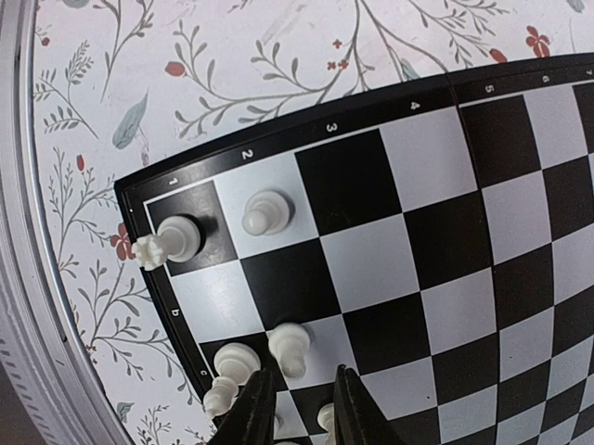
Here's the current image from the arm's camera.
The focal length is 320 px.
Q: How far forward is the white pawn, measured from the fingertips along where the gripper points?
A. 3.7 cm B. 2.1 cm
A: B
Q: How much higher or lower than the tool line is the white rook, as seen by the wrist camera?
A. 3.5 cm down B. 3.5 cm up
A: B
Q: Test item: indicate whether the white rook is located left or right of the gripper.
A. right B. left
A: B
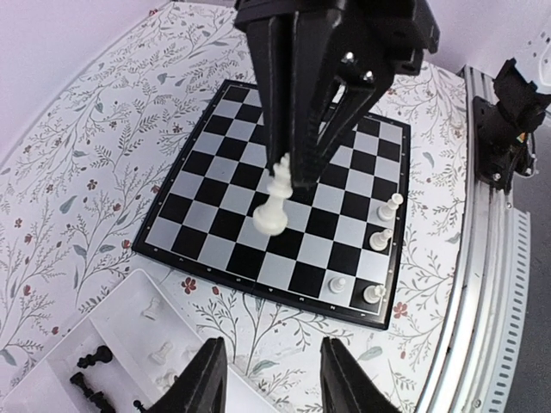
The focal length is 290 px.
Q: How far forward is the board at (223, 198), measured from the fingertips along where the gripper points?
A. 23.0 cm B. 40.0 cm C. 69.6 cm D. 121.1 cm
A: A
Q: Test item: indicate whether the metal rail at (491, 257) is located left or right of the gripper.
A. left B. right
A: B
